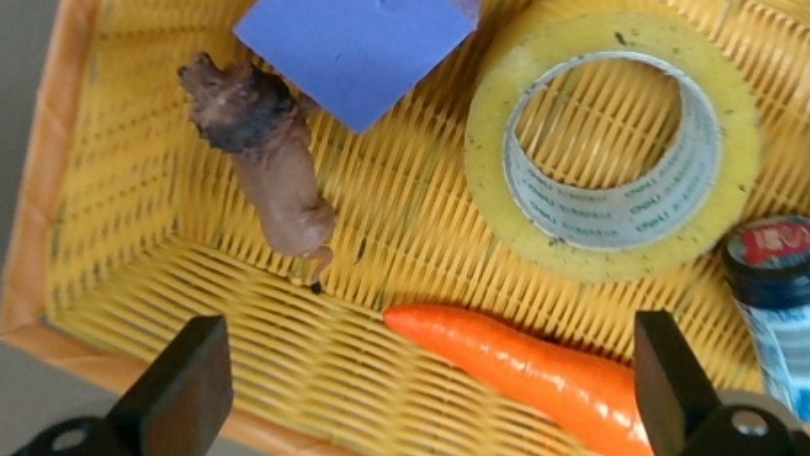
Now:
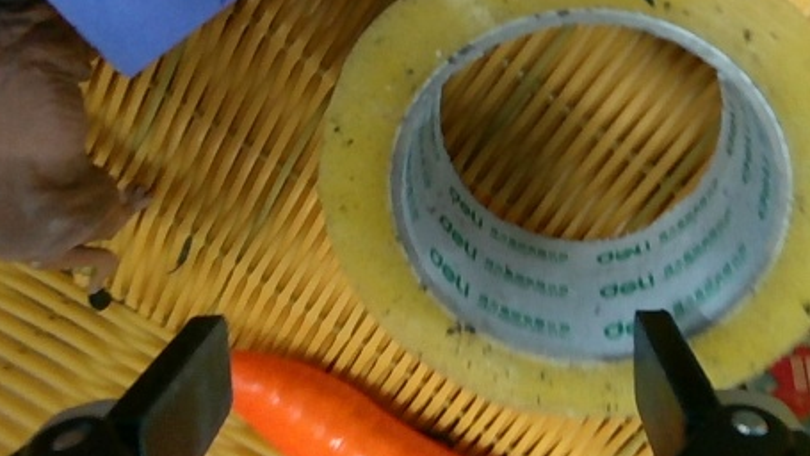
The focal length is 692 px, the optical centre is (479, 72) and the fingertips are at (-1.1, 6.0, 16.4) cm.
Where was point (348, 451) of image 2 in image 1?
[493, 351]
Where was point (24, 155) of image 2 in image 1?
[294, 192]
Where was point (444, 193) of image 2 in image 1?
[526, 172]
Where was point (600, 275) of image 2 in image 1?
[629, 202]
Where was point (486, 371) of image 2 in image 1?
[575, 263]
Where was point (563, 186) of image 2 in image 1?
[596, 155]
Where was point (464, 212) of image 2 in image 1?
[540, 182]
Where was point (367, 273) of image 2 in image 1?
[499, 219]
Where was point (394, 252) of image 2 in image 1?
[512, 203]
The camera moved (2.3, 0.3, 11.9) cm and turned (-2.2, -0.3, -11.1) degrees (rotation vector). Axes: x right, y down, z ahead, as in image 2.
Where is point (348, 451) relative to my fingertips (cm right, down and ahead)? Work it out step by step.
Same point in image 1: (493, 351)
Lens distortion: small
Corrected for the turn = (493, 351) rotated by (2.2, 0.3, 11.1) degrees = (446, 319)
Shift in y = 319 - 451 = -132 px
Pixels from centre = 319 - 72 = 247 px
Depth = (focal length * move down - pixels from centre * move ahead) / shift = (692 * 0.3 - 247 * 11.9) / (-132) = (207.6 - 2939.3) / (-132) = -2731.7 / (-132) = 20.7 cm
Right of the camera ~ -4.0 cm
Down from the camera ~ 11.5 cm
From the fingertips = (right, down, depth) - fingertips = (-4.0, 11.5, 20.7) - (-1.1, 6.0, 16.4) = (-2.9, 5.5, 4.3) cm
Between the fingers? no
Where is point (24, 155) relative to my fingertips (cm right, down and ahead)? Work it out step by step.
Same point in image 1: (294, 192)
Lens distortion: small
Corrected for the turn = (294, 192) rotated by (2.2, 0.3, 11.1) degrees = (282, 128)
Shift in x = 282 - 24 = 258 px
Pixels from centre = 282 - 479 = -197 px
Depth = (focal length * move right - pixels from centre * move ahead) / shift = (692 * 2.3 - (-197) * 11.9) / 258 = (1591.6 - (-2344.3)) / 258 = 3935.9 / 258 = 15.3 cm
Right of the camera = (x - centre x) * depth / focal length = (24 - 479) * 15.3 / 692 = -10.1 cm
Down from the camera = (y - centre y) * depth / focal length = (155 - 72) * 15.3 / 692 = 1.8 cm
From the fingertips = (right, down, depth) - fingertips = (-10.1, 1.8, 15.3) - (-1.1, 6.0, 16.4) = (-9.0, -4.2, -1.1) cm
Between the fingers? no
